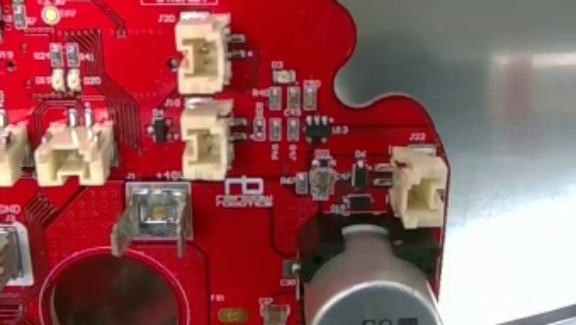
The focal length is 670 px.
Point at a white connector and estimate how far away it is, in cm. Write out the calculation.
Location: (204, 45)
Endpoints: (203, 14), (203, 94)
Size in pixels = 94 - 14 = 80 px
Physical size: about 1.1 cm
Depth = focal length * physical size / size in pixels = 670 * 1.1 / 80 = 9.2 cm
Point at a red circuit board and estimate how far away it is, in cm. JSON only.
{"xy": [242, 249], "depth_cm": 10.1}
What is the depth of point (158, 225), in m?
0.098
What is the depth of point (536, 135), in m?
0.139
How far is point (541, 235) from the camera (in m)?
0.147
